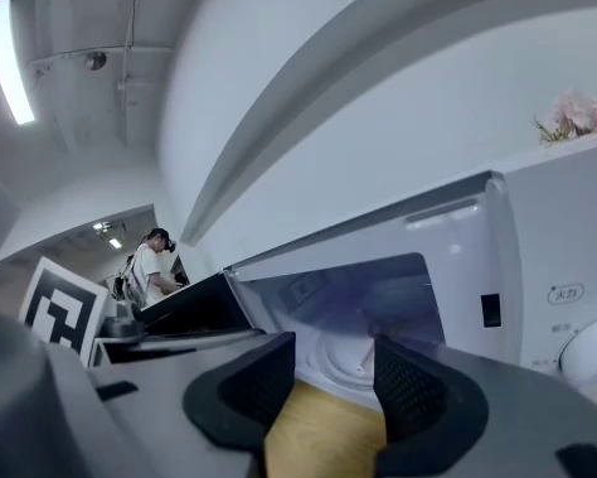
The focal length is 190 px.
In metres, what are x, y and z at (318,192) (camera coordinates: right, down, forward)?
(0.073, -0.182, 0.725)

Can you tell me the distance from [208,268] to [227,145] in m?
1.720

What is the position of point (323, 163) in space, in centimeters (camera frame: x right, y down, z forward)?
(8.3, -27.7, 66.6)

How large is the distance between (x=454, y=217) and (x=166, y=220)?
3.003m

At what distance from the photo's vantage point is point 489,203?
5.7 cm

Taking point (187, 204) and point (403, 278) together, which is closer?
point (403, 278)

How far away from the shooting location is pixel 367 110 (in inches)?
19.23

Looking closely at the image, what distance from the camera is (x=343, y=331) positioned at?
34.2 centimetres

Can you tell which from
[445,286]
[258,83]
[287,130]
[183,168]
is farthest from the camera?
[183,168]

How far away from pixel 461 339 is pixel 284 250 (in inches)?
6.20

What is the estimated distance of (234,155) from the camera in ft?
3.145

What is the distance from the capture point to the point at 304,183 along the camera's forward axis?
76.4cm

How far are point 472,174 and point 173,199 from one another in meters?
2.438

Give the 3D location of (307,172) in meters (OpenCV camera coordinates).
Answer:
(0.032, -0.263, 0.730)

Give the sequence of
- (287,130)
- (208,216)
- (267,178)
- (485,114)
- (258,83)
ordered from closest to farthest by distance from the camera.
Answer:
(485,114) < (258,83) < (287,130) < (267,178) < (208,216)

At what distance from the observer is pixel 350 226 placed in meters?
0.117

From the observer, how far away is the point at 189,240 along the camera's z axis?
95.33 inches

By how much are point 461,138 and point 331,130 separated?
408 mm

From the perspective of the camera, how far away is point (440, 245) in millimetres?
81

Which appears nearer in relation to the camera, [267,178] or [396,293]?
[396,293]

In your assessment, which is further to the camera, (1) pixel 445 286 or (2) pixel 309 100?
(2) pixel 309 100

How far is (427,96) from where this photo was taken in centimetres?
35.5

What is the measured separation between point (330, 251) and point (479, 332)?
0.114 metres
